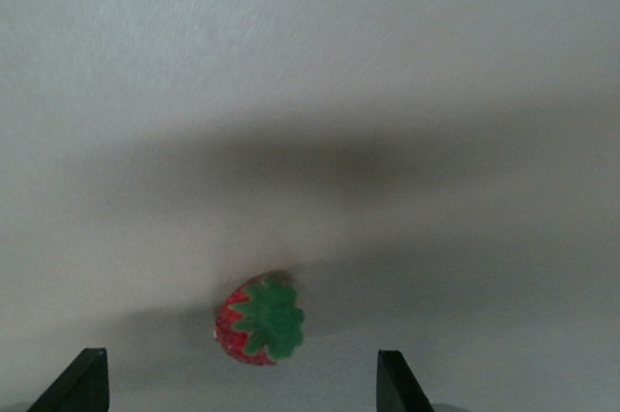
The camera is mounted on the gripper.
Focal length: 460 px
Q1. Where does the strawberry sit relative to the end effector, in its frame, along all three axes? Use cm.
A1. Right: 0.6 centimeters, then up: 1.2 centimeters, then forward: 0.7 centimeters.

